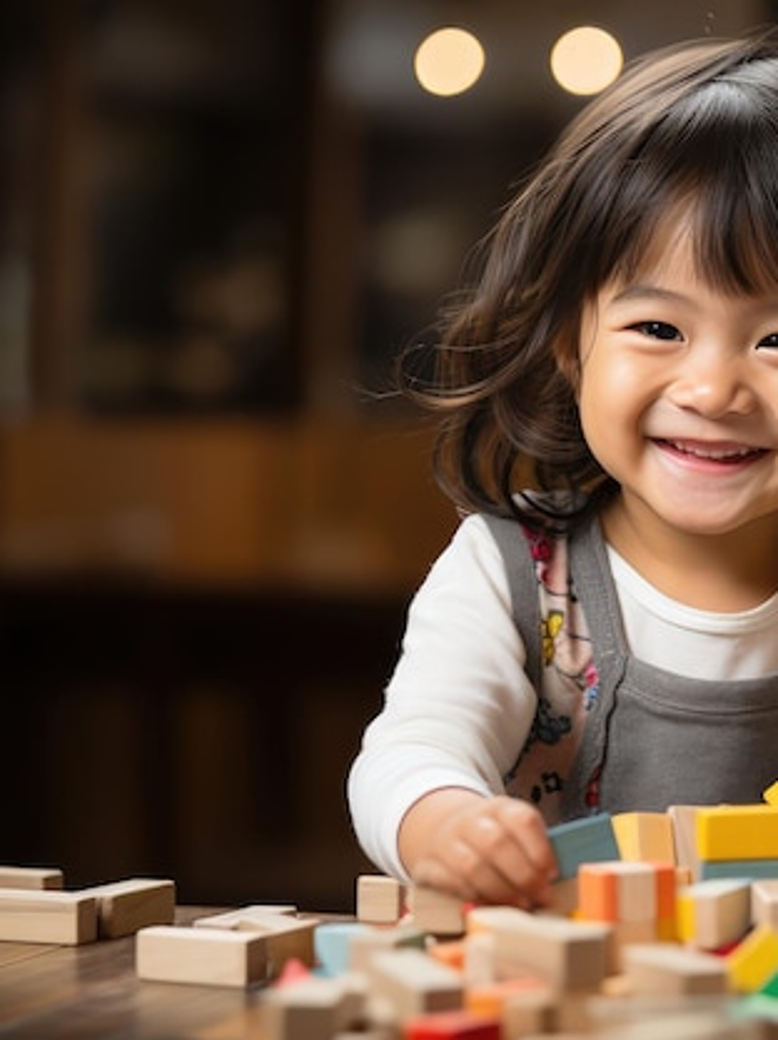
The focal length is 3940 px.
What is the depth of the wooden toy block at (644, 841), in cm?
129.2
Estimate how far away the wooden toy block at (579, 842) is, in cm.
125.6
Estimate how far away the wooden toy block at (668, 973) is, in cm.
114.5
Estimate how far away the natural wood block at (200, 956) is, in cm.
123.8
